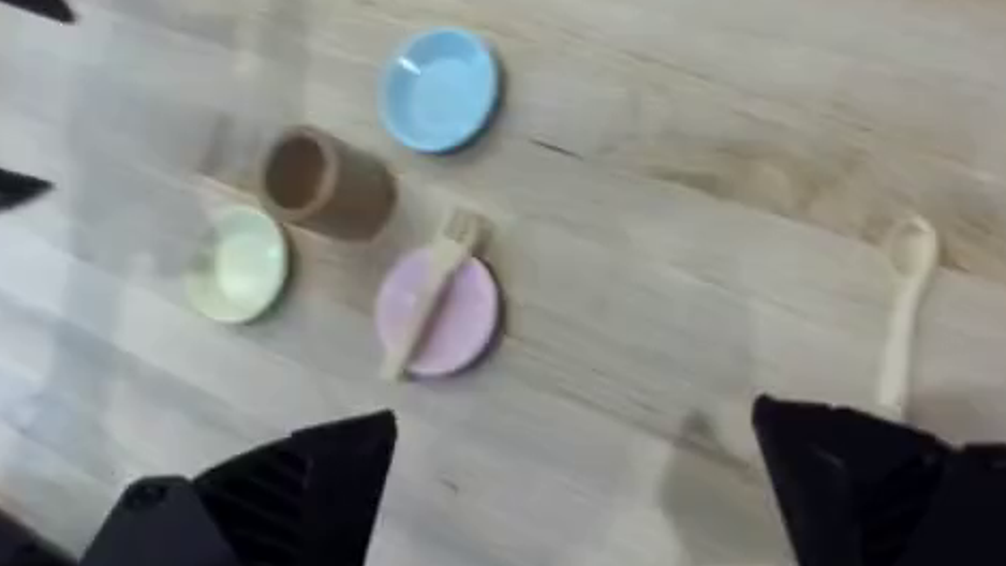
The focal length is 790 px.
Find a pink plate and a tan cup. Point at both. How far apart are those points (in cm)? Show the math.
Pink plate: pixel (464, 324), depth ≈ 46.6 cm
Tan cup: pixel (327, 187), depth ≈ 44.7 cm
Gap in the image plane ≈ 10.9 cm
Depth gap = 46.6 - 44.7 = 1.9 cm
Distance = sqrt(gap in the image plane^2 + depth gap^2) = sqrt(10.9^2 + 1.9^2) = 11.1 cm
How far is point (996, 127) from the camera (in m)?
0.388
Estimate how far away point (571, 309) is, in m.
0.454
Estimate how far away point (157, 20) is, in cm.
58.0
